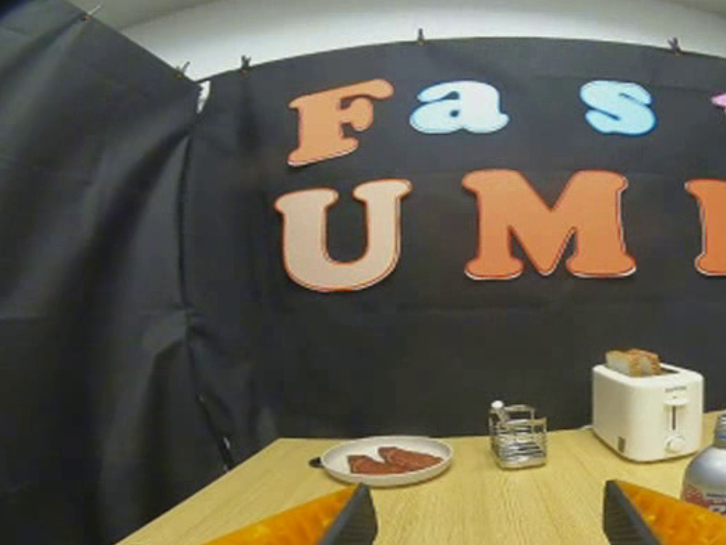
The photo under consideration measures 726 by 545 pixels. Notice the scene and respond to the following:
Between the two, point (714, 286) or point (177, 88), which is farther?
point (177, 88)

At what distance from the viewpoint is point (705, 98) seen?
2.469 feet

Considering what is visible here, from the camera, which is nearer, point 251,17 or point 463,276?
point 463,276

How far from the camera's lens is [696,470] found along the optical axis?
0.23 metres

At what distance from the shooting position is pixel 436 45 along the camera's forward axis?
36.21 inches

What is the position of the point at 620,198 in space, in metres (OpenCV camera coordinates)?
(0.479, -0.178, 0.764)

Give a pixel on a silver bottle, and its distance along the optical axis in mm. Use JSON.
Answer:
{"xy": [725, 469], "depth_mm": 212}

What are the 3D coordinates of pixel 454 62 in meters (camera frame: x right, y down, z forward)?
(0.170, -0.539, 0.899)

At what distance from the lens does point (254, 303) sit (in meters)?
0.94

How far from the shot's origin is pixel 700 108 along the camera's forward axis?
2.470 ft

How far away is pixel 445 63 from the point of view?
90.3 cm

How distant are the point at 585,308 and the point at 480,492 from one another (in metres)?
0.44

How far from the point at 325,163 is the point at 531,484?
2.530 ft

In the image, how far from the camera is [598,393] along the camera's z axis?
62.4 centimetres

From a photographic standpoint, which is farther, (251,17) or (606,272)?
(251,17)

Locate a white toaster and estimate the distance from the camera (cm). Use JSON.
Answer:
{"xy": [645, 409], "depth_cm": 48.0}

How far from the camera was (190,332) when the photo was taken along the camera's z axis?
93.1cm

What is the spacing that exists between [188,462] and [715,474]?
962 mm

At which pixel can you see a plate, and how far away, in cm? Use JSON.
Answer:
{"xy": [386, 459], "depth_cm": 66.2}

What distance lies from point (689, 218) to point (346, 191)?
0.69 meters

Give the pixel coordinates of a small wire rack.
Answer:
[517,435]
